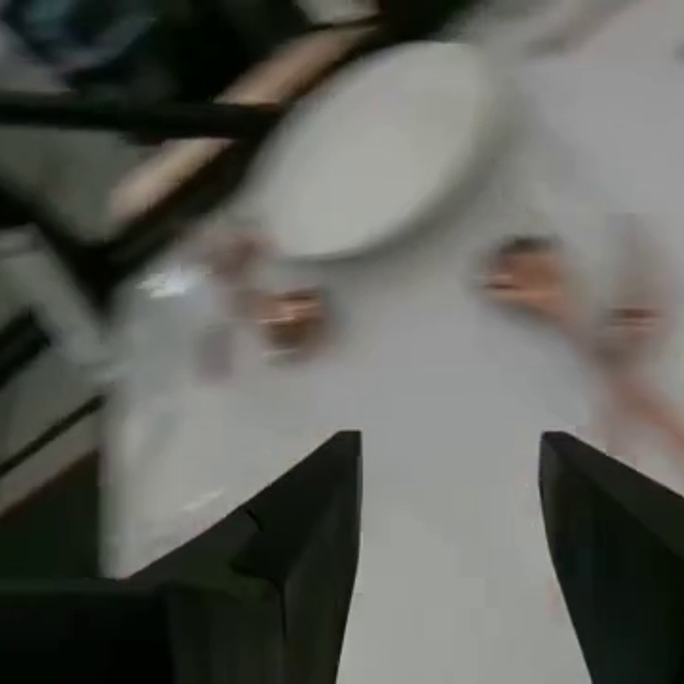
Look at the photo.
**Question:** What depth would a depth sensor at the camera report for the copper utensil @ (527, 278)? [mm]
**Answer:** Roughly 324 mm

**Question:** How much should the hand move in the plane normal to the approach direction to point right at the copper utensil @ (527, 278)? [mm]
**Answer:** 59 mm right / 26 mm down

